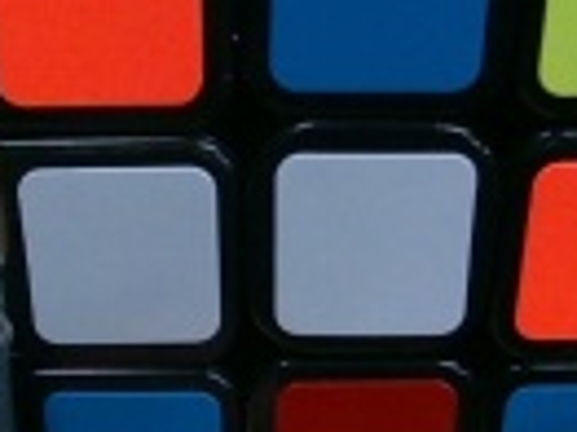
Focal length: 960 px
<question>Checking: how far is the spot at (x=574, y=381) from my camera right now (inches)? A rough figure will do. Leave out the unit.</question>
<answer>3</answer>
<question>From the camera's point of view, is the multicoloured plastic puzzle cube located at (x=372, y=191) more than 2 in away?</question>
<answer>Yes</answer>
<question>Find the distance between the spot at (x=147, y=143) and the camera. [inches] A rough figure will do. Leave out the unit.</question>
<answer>3</answer>
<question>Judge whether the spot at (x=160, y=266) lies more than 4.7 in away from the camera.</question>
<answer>No</answer>
